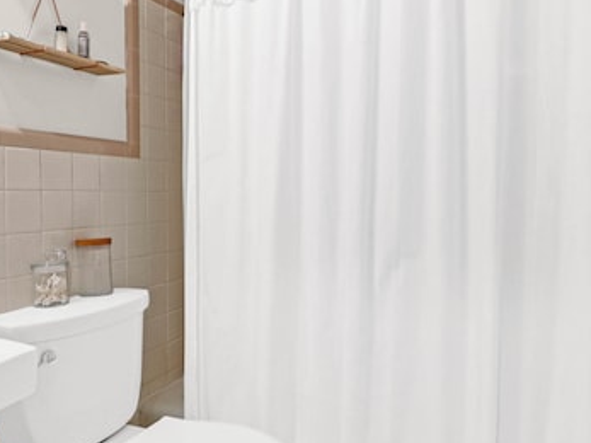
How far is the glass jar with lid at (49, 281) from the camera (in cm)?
146.2
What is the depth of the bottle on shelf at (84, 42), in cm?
156.6
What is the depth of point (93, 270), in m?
1.59
